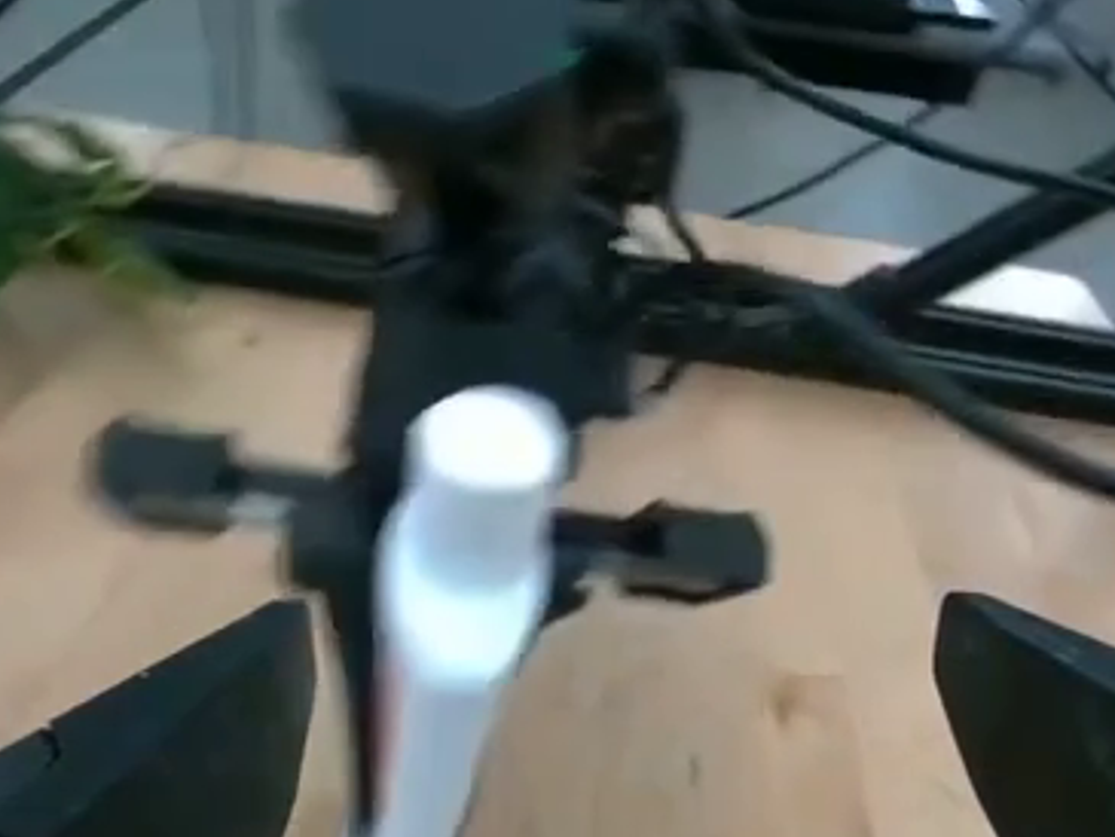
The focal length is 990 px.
The white cap near (490, 435): how wide?
That'd be about 2.6 centimetres.
depth of the white bottle near (462, 542)
Maybe 17.6 centimetres.
How long is the white cap near (490, 435), as best you can tell?
3.6 centimetres.
Find the distance between the white cap near (490, 435) and the camera.
Somewhere near 17.7 centimetres.
